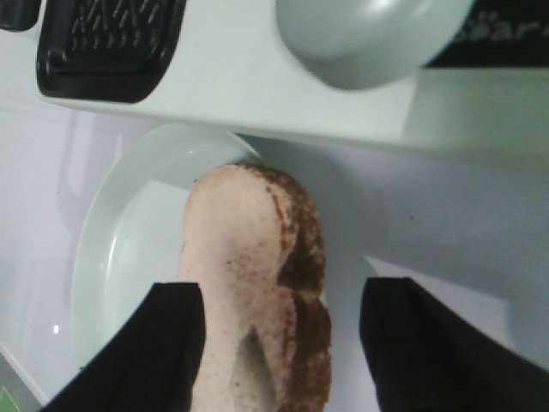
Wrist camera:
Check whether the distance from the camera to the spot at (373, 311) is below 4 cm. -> nope
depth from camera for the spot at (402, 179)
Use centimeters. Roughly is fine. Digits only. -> 16
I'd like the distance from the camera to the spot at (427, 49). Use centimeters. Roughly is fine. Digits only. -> 9
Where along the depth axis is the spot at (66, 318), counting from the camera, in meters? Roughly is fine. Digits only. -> 0.32
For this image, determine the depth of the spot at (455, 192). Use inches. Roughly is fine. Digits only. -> 6
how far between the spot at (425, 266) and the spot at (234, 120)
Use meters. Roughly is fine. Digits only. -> 0.08
